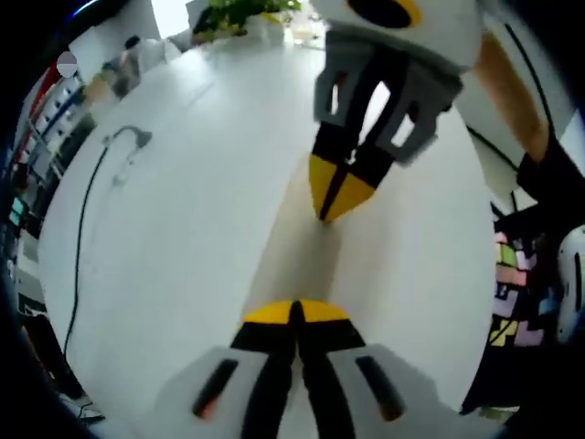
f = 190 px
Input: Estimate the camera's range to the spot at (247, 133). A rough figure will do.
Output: 234 millimetres.
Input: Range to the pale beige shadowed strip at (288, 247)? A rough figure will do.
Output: 166 millimetres.
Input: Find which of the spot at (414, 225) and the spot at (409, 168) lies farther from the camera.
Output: The spot at (409, 168).
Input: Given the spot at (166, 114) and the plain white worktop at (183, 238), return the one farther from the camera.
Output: The spot at (166, 114).
